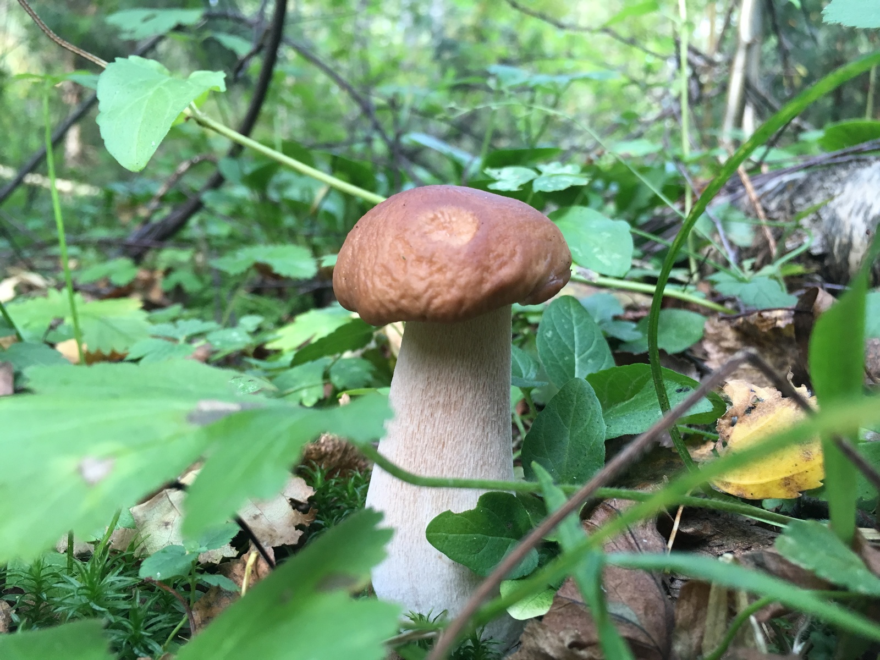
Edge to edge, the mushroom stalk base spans 4 centimeters.
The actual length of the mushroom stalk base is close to 10 centimeters.
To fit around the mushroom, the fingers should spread 6 centimeters.
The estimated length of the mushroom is 13 centimeters.
